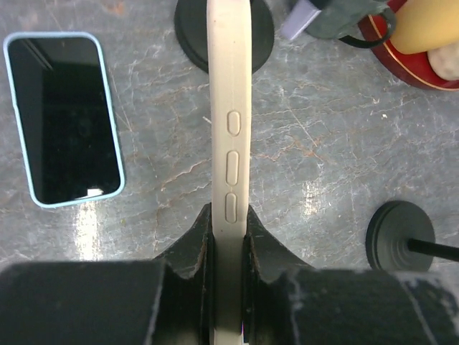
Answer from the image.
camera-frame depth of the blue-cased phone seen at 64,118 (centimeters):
24
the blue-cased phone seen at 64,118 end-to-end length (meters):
0.15
